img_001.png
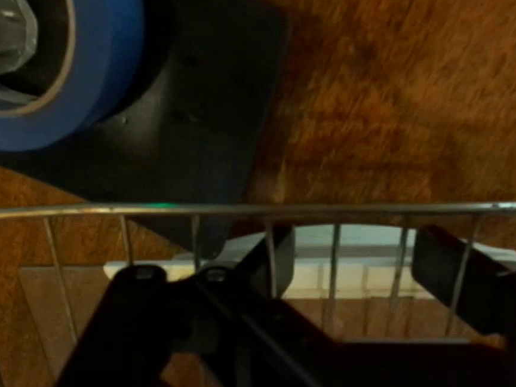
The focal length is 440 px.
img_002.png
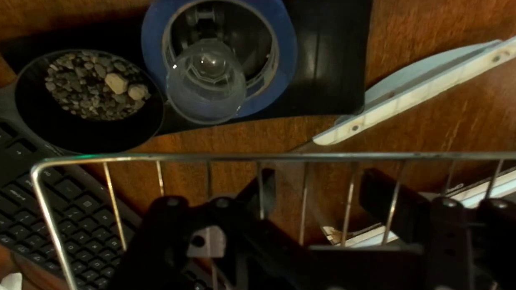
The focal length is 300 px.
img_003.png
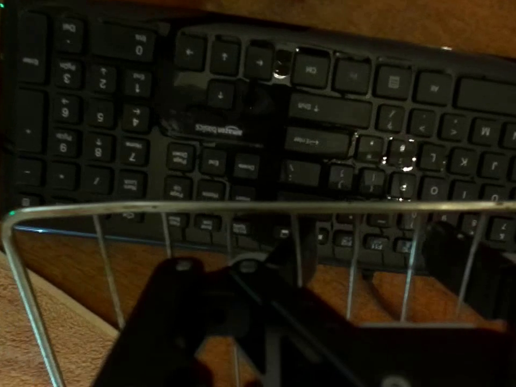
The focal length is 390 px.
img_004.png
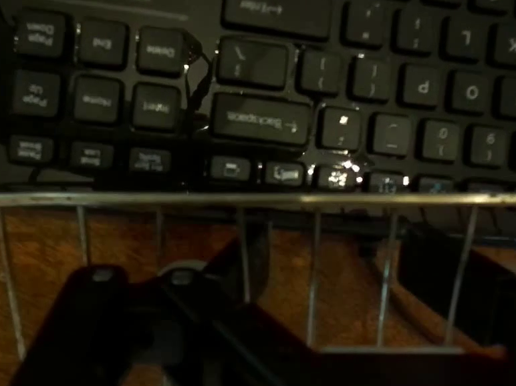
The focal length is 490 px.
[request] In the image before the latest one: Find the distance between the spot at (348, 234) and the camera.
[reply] Approx. 0.236 m
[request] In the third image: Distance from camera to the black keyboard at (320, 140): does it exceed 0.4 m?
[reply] No
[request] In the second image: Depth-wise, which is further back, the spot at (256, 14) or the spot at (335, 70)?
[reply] The spot at (335, 70)
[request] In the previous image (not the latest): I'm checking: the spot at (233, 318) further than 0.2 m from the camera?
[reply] No
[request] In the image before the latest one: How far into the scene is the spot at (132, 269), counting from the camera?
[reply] Approx. 0.274 m
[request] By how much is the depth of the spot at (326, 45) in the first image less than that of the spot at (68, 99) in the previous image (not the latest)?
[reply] 0.054 m
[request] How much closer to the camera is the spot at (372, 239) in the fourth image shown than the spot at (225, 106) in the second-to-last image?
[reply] 0.031 m
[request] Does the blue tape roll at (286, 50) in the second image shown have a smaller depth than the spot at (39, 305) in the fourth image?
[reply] No
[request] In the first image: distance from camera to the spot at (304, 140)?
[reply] Approx. 0.189 m
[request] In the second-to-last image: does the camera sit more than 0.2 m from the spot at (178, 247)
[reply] Yes
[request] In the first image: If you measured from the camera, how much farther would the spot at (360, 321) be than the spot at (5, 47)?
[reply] Approx. 0.045 m
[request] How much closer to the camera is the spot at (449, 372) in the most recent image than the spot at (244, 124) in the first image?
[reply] 0.075 m
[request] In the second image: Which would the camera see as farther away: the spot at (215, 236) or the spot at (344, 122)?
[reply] The spot at (344, 122)
